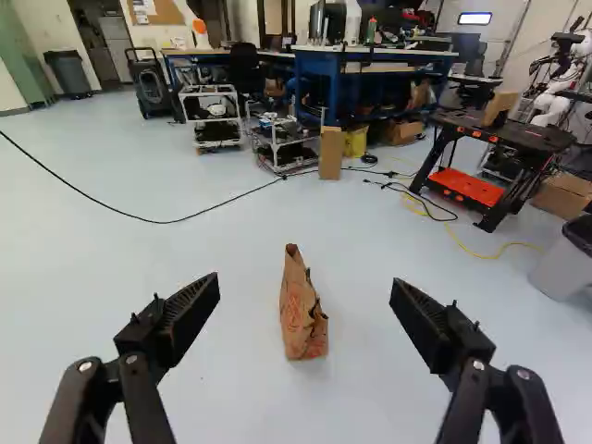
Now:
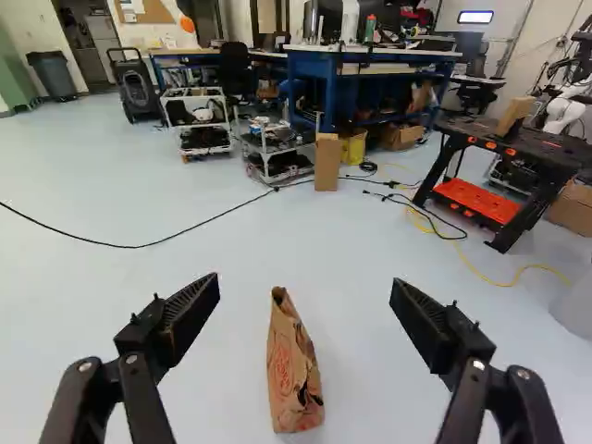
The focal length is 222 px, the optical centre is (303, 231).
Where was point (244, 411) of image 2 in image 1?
[261, 347]
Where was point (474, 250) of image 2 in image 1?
[464, 230]
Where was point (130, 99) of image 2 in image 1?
[146, 96]
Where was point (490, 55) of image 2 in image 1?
[489, 55]
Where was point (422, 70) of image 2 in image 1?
[420, 69]
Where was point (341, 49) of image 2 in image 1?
[345, 49]
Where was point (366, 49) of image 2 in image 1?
[368, 49]
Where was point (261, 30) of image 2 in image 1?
[267, 32]
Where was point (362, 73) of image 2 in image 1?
[364, 71]
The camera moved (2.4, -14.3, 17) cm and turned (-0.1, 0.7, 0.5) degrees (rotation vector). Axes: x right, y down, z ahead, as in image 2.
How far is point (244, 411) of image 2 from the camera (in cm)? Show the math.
In image 1: (261, 347)
Lens distortion: small
Without the rotation = (261, 347) rotated by (0.1, -0.7, -0.5) degrees = (259, 347)
Disparity in y = 347 - 411 = -64 px
Pixels from centre = 347 - 231 = 116 px
Depth = (focal length · move down - pixels from centre · move ahead) / disparity = (222 · (-14.3) - 116 · 17) / (-64) = (-3174.6 - 1972) / (-64) = -5146.6 / (-64) = 80.4 cm
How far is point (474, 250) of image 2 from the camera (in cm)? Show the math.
In image 1: (464, 230)
Lens distortion: small
Without the rotation = (464, 230) rotated by (0.1, -0.7, -0.5) degrees = (460, 228)
Disparity in y = 228 - 250 = -22 px
Pixels from centre = 228 - 231 = -3 px
Depth = (focal length · move down - pixels from centre · move ahead) / disparity = (222 · (-14.3) - (-3) · 17) / (-22) = (-3174.6 - (-51)) / (-22) = -3123.6 / (-22) = 142.0 cm
